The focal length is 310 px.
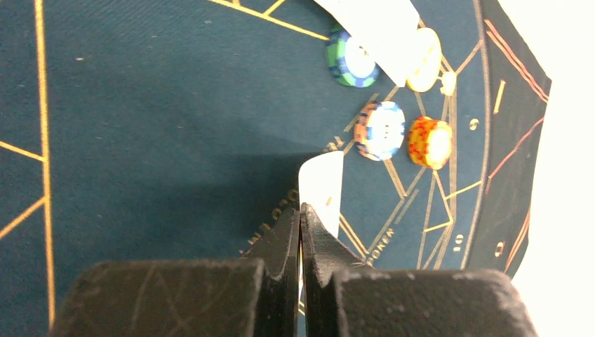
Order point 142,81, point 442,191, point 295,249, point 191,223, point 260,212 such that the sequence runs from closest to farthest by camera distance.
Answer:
point 295,249
point 142,81
point 191,223
point 260,212
point 442,191

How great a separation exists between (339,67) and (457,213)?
25.7cm

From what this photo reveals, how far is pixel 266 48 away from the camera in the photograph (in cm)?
15.4

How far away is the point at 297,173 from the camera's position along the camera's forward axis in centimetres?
18.3

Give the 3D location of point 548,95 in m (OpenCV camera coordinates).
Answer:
(0.427, -0.134, 0.524)

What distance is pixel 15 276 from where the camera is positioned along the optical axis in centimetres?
10.7

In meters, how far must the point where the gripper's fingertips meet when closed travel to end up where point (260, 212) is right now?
0.032

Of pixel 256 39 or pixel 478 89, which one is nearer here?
pixel 256 39

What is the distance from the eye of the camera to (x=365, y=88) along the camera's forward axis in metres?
0.209

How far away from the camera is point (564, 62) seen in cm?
53.4

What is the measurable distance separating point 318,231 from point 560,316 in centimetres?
64.4

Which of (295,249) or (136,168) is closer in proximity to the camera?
(295,249)

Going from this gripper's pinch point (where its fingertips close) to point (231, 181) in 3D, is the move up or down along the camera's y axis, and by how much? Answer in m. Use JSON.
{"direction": "up", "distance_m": 0.022}

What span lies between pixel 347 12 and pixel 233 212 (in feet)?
0.418

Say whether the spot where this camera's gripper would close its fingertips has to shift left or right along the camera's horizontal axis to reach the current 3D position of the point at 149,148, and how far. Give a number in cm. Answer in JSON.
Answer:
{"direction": "left", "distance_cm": 6.3}

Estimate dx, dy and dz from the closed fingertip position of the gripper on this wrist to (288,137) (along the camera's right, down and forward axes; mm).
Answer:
(-7, -46, 25)

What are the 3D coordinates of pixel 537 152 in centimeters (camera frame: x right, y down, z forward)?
(43.0, -3.8, 55.2)

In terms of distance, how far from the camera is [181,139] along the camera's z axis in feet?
0.444

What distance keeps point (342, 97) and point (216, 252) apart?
0.120 metres

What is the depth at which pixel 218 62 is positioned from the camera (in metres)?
0.139

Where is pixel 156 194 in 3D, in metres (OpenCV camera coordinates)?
(-0.064, 0.010, 0.133)

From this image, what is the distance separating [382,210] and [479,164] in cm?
19.3

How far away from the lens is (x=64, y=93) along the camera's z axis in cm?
10.6

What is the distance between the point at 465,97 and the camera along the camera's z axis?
0.309 meters

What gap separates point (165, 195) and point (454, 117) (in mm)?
276

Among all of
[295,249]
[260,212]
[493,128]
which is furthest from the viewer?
[493,128]

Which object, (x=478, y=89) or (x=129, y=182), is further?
(x=478, y=89)
